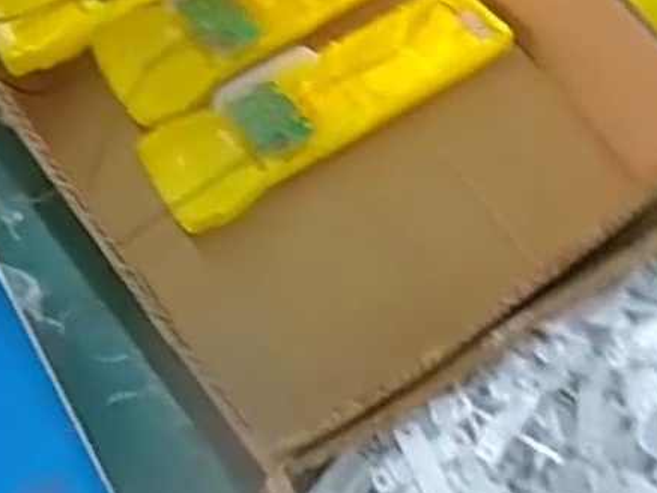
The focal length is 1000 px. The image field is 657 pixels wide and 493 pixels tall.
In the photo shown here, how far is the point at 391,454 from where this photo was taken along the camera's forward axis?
35.8 centimetres

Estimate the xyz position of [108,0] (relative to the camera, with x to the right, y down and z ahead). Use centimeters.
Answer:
(-9.1, -10.2, 40.6)

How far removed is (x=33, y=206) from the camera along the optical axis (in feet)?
1.430

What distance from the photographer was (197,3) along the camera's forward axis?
43.0 centimetres

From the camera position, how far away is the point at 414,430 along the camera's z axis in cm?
35.9

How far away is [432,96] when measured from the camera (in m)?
0.430

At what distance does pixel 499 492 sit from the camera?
356mm

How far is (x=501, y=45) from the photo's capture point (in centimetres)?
43.6

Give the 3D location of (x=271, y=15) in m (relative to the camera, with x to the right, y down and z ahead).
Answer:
(-0.025, -0.101, 0.433)

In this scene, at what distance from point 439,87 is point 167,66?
117mm

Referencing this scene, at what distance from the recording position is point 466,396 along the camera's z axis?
1.196ft

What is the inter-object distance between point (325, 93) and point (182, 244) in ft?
0.283

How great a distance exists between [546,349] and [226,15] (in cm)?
19.5

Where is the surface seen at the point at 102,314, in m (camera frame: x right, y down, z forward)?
(-0.095, 0.029, 0.419)

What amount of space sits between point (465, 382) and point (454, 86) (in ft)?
0.442

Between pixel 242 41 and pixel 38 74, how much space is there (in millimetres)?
88

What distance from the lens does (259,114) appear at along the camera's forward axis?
1.352ft

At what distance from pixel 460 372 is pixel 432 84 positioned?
13.1 centimetres

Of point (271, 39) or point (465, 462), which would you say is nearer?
point (465, 462)
